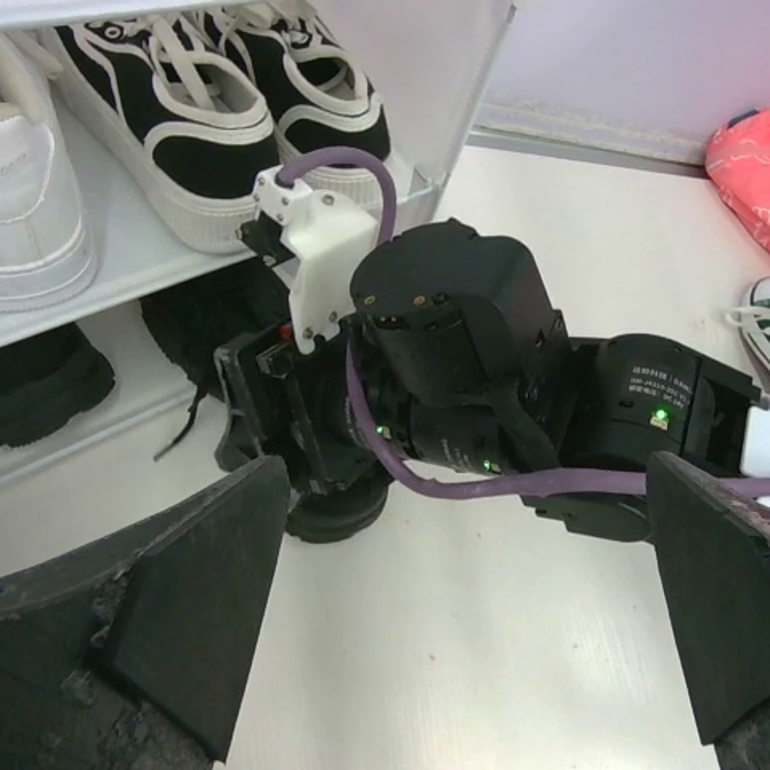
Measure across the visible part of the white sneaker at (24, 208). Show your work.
Real span ~ 12.3 cm
Opposite edges: (24, 55), (24, 308)
Span in pixels = 308 - 55 = 253 px
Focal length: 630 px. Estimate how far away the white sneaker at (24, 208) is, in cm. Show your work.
Distance from the camera = focal length * real span / span in pixels = 630 * 12.3 / 253 = 30.6 cm
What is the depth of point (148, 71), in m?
0.350
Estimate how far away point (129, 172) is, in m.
0.385
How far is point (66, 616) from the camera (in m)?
0.068
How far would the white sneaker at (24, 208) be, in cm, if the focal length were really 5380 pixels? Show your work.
Distance from the camera = focal length * real span / span in pixels = 5380 * 12.3 / 253 = 261.6 cm
